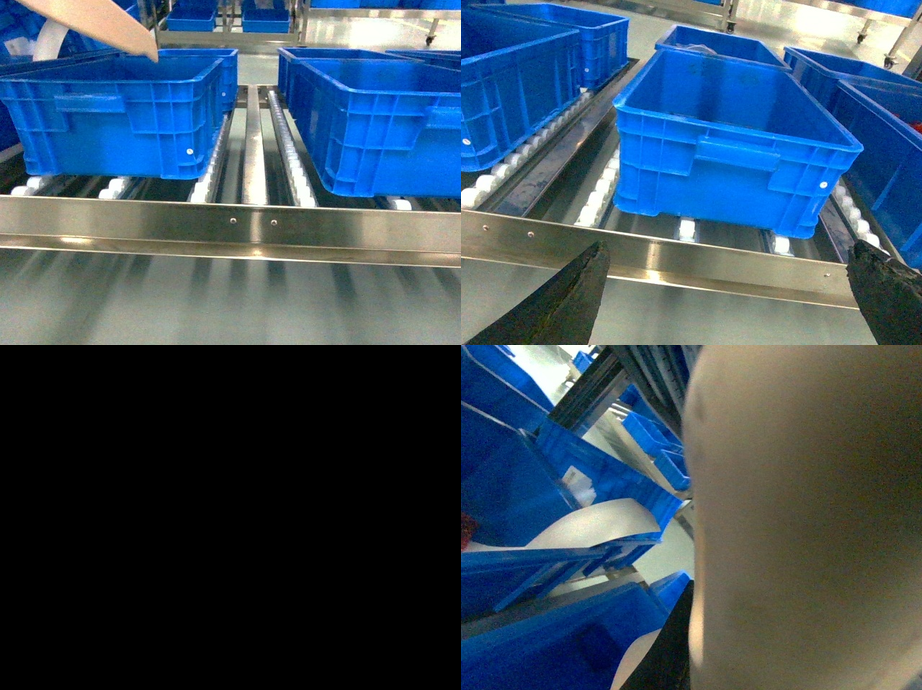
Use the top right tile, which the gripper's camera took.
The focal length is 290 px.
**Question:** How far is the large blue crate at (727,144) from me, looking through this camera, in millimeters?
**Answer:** 348

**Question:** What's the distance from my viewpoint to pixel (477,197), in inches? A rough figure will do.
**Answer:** 17

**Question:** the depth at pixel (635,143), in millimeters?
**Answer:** 365

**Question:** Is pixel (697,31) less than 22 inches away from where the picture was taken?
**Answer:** no

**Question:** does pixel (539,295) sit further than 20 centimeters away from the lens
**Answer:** no

